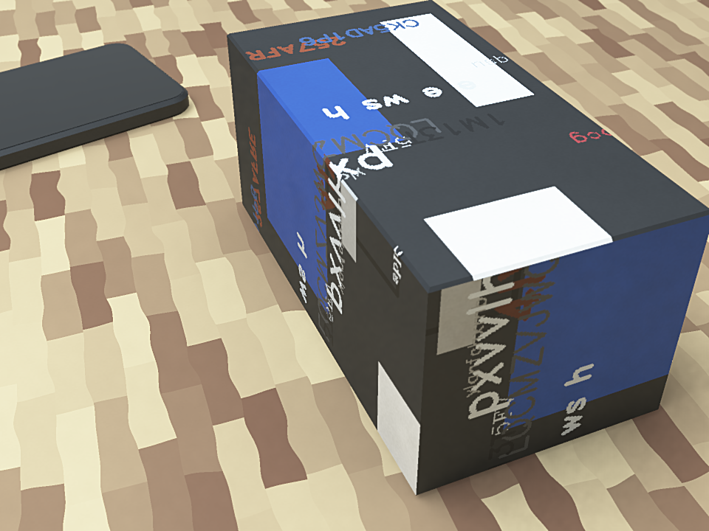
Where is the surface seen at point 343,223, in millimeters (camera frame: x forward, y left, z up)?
(222, 3, 10)

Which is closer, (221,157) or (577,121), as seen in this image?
(577,121)

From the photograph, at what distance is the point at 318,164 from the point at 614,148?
74 mm

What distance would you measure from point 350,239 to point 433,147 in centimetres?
3.2

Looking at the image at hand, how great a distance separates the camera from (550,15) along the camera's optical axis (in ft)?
1.518

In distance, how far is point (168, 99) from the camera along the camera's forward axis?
1.220 ft

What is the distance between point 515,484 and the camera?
22.4 centimetres

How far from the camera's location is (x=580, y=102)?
15.19 inches

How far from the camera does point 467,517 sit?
0.710ft

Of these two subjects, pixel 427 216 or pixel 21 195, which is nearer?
pixel 427 216

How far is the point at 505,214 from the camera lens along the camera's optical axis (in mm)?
203

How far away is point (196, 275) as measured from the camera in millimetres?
292

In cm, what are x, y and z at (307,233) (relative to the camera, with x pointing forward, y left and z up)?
(25.3, 1.3, 0.9)

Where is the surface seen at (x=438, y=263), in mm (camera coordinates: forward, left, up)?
(189, -17, 0)

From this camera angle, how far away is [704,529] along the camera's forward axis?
21.4 cm

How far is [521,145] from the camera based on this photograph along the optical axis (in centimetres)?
22.7

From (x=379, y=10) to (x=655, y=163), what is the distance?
4.94 inches

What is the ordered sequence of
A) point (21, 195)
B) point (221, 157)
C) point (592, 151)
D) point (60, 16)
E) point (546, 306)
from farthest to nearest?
point (60, 16) → point (221, 157) → point (21, 195) → point (592, 151) → point (546, 306)

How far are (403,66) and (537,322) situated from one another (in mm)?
99

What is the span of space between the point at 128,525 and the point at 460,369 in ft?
0.287

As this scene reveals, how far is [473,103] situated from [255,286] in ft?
0.300

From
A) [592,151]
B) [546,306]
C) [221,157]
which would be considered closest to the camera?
[546,306]
